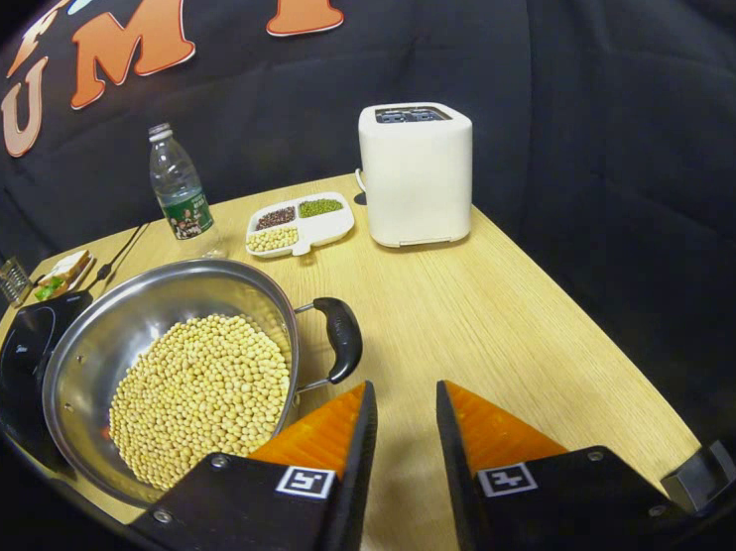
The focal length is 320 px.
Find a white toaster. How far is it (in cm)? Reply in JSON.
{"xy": [415, 134], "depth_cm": 28.6}
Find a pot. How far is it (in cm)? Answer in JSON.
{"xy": [198, 287], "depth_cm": 27.1}
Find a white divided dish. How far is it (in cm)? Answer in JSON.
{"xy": [322, 228], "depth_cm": 41.3}
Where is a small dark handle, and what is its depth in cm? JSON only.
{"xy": [340, 319], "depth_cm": 18.2}
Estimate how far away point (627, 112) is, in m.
0.450
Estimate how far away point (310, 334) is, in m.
0.274
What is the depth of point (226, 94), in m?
0.521
